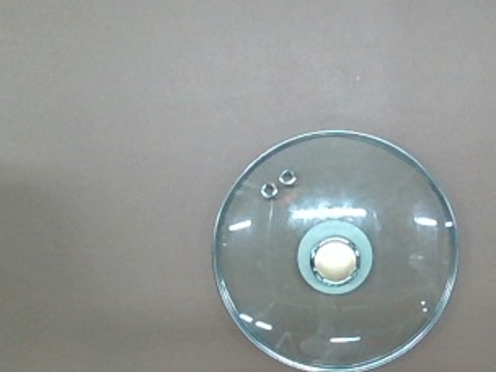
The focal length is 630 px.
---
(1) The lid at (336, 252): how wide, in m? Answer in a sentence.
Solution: It measures about 0.242 meters.
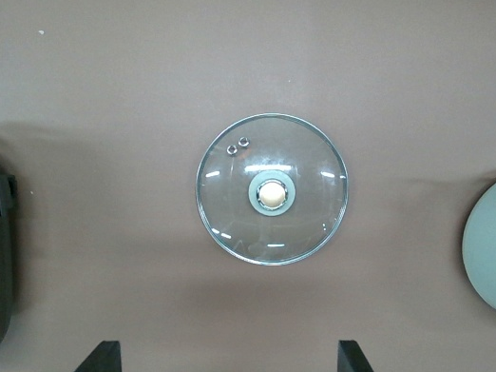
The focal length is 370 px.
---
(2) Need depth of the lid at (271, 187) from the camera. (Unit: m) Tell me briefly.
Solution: Maybe 0.572 meters.
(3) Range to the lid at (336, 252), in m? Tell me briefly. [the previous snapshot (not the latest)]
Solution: Maybe 0.610 meters.
